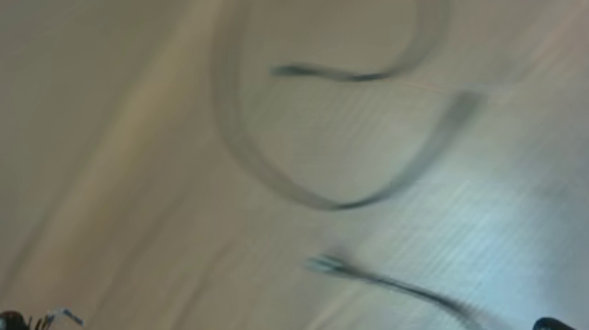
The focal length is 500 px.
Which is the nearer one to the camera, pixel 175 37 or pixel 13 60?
pixel 13 60

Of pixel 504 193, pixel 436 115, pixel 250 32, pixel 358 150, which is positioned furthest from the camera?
pixel 250 32

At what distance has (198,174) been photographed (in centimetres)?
55.0

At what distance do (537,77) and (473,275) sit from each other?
0.542ft

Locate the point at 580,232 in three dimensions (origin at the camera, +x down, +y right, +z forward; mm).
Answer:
(49, 207, 360)

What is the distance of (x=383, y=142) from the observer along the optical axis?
0.449m

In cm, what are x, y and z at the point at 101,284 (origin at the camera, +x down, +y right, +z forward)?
(14.5, -23.3, 59.6)

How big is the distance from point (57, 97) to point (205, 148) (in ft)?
0.637

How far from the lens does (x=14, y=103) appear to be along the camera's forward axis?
55.1 centimetres

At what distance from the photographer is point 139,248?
0.575 m

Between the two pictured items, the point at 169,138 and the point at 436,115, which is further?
the point at 169,138

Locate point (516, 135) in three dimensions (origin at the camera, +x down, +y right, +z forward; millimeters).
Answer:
(-24, 175, 394)

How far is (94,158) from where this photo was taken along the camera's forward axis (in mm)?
644

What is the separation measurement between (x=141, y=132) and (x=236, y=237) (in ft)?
0.651

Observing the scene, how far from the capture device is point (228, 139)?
53.8 centimetres

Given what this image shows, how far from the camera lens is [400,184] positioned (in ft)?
1.424

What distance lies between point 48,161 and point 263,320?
354 mm

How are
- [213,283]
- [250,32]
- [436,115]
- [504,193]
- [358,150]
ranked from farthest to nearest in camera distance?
[250,32], [213,283], [358,150], [436,115], [504,193]

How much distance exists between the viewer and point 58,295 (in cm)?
63.0

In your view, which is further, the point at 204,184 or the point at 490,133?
the point at 204,184

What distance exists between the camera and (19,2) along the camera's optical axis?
19.27 inches

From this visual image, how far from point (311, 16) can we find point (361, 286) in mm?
275

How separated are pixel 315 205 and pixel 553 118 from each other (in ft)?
0.699
